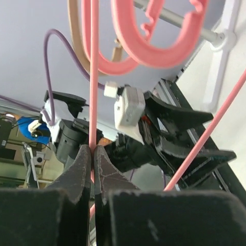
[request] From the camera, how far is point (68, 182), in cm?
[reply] 8.1
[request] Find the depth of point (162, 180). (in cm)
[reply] 71.5
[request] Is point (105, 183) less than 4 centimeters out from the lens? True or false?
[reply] false
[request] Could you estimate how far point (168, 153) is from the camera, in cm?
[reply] 29.0
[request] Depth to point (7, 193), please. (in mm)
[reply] 32
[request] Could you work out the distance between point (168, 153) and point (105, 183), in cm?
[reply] 21.8
